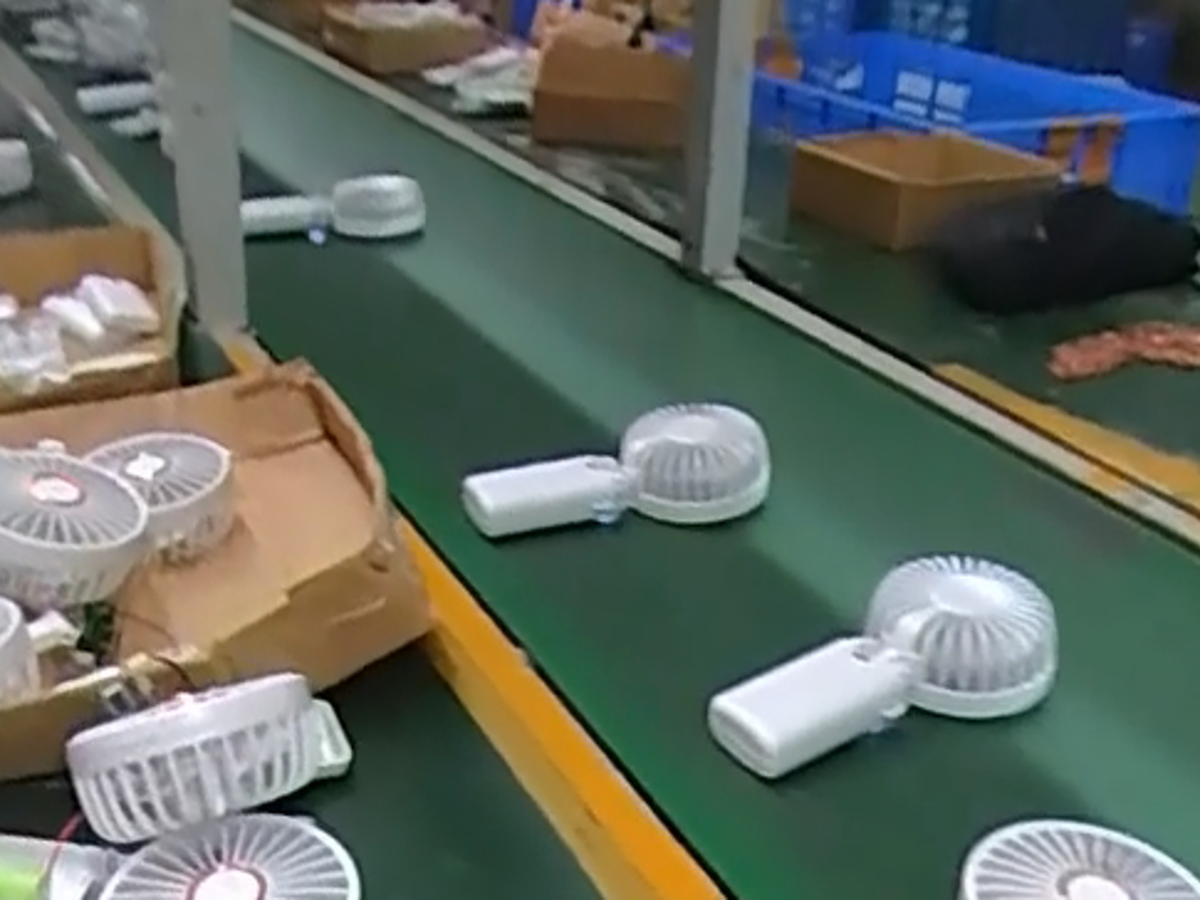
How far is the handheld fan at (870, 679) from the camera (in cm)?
64.7
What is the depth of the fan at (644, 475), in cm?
80.8
